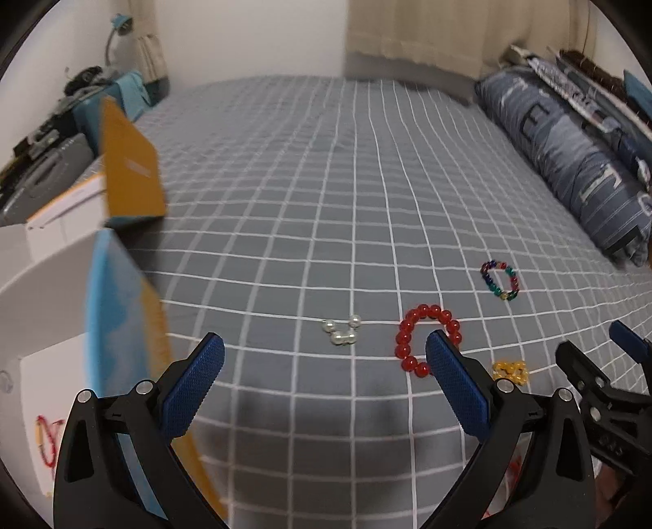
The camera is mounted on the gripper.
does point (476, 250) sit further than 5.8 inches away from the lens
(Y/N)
Y

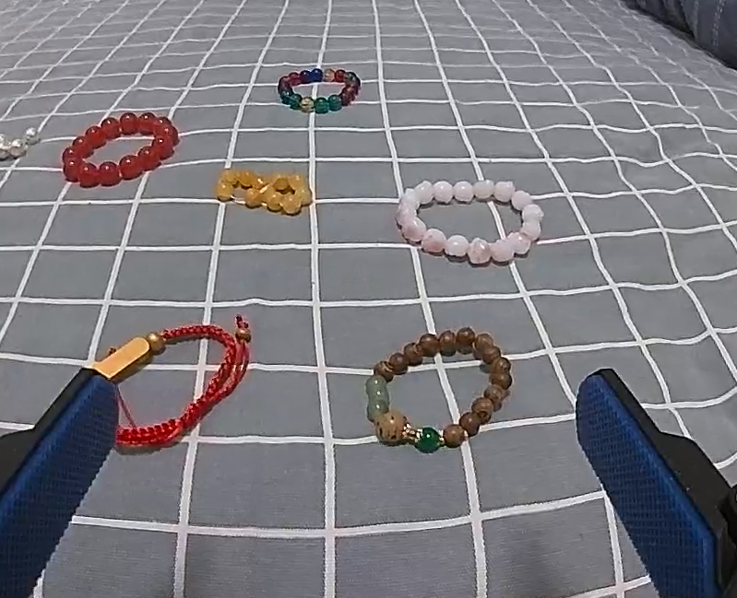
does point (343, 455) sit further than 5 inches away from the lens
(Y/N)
Y

